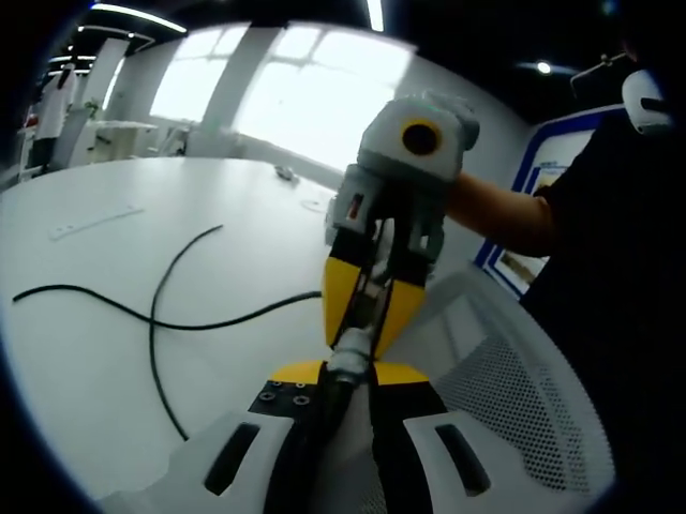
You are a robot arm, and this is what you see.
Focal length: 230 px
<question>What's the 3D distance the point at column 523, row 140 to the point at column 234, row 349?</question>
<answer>280.5 cm.</answer>
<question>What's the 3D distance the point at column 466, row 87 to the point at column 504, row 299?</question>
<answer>254.0 cm.</answer>
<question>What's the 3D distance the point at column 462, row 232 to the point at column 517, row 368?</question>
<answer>223.7 cm.</answer>
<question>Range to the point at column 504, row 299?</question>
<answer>18.9 cm.</answer>
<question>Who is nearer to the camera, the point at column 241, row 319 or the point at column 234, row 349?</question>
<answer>The point at column 234, row 349.</answer>
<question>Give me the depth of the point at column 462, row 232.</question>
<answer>209.0 cm.</answer>
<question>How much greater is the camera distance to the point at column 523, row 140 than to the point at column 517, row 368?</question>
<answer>146.8 cm.</answer>
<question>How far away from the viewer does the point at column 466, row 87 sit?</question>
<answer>159.2 cm.</answer>
